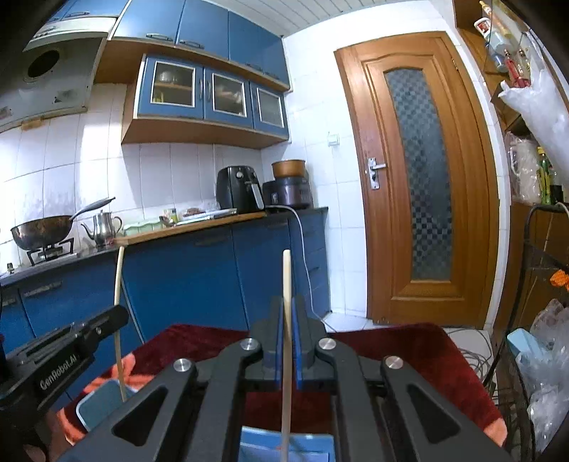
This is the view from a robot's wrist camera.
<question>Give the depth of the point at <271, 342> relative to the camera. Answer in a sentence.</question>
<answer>The distance from the camera to the point at <271, 342> is 3.2 inches.</answer>
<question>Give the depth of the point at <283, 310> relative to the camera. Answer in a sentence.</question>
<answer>The distance from the camera to the point at <283, 310> is 4.3 inches.</answer>
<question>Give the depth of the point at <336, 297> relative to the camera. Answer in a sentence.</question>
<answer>The distance from the camera to the point at <336, 297> is 60.9 inches.</answer>
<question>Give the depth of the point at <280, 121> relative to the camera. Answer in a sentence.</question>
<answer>The distance from the camera to the point at <280, 121> is 54.4 inches.</answer>
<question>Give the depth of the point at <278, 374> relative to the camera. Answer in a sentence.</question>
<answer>The distance from the camera to the point at <278, 374> is 2.6 inches.</answer>
